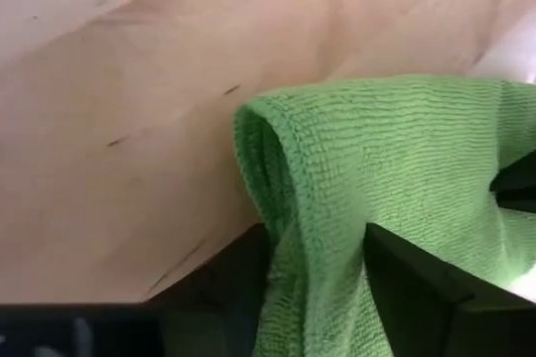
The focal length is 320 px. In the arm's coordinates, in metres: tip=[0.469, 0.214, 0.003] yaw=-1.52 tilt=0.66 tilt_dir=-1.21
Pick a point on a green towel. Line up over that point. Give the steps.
Green towel: at (383, 152)
Where the gripper would land: (320, 235)
Gap right in the image ≈ 0.019 m
Gap up in the image ≈ 0.028 m
Image right, in the arm's axes = (cos(yaw), sin(yaw)) = (cos(-1.52), sin(-1.52)) = (0.051, -0.999)
Image up, in the arm's axes = (-sin(yaw), cos(yaw)) = (0.999, 0.051)
Move = gap right · image right + gap up · image up = 0.019 · (0.051, -0.999) + 0.028 · (0.999, 0.051) = (0.029, -0.018) m
Target = tip + move = (0.469, 0.214) + (0.029, -0.018) = (0.498, 0.196) m
Length of the move = √(0.029² + (-0.018)²) = 0.034 m
Lined up already (within 0.02 m)? 0.034 ≥ 0.02, so no
